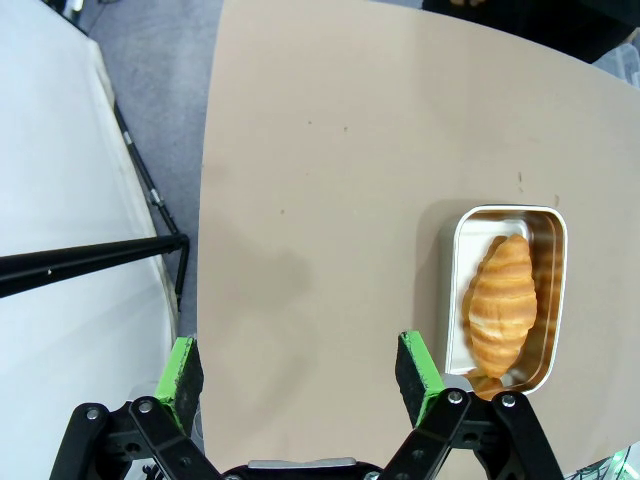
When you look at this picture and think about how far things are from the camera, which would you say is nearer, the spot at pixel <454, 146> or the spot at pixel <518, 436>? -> spot at pixel <518, 436>
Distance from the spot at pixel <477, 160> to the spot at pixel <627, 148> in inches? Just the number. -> 10.1
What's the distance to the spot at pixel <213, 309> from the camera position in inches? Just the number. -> 13.0
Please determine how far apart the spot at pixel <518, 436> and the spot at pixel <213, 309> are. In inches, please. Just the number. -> 11.7
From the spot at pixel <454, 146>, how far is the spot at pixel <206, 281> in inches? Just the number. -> 10.7
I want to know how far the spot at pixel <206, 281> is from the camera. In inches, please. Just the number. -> 12.9
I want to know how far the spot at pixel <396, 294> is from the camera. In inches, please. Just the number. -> 13.4
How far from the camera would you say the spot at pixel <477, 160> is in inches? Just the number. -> 13.1
